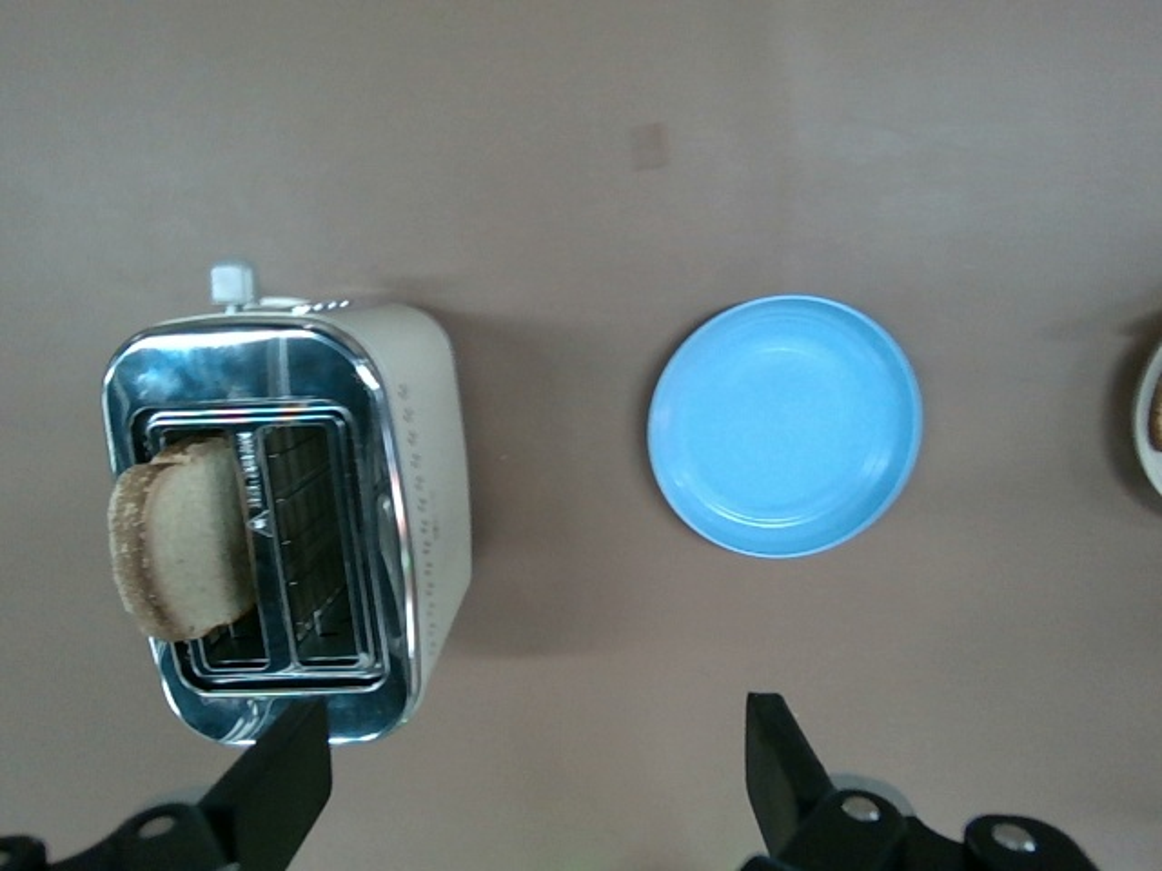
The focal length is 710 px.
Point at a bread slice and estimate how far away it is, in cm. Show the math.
Position in the image: (178, 543)
Endpoints: (166, 448), (192, 636)
Size in pixels = √((192 − 166)² + (636 − 448)²) = 190 px
Real size ≈ 9.7 cm
Distance = focal length × real size / size in pixels = 710 × 9.7 / 190 = 36.2 cm
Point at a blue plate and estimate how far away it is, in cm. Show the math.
Position in the image: (785, 412)
Endpoints: (649, 426), (921, 426)
Size in pixels = 921 − 649 = 272 px
Real size ≈ 20.1 cm
Distance = focal length × real size / size in pixels = 710 × 20.1 / 272 = 52.5 cm
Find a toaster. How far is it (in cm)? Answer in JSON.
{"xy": [333, 400], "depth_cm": 35.2}
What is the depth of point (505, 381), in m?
0.534
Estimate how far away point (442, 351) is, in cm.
48.4
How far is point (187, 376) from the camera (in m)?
0.351
